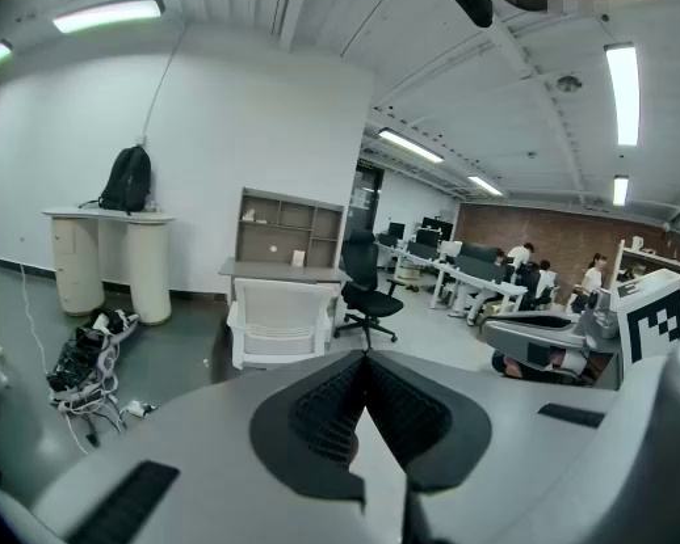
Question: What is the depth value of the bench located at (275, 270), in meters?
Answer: Looks like 1.579 m.

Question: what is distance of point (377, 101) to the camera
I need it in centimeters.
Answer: Depth: 216.8 cm.

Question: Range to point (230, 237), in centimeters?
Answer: The camera is 163.8 cm from point (230, 237).

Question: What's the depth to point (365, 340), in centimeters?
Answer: That's 208.3 cm.

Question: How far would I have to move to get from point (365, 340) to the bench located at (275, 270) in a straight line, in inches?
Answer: ~47.1 in

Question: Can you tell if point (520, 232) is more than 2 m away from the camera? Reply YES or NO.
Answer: YES

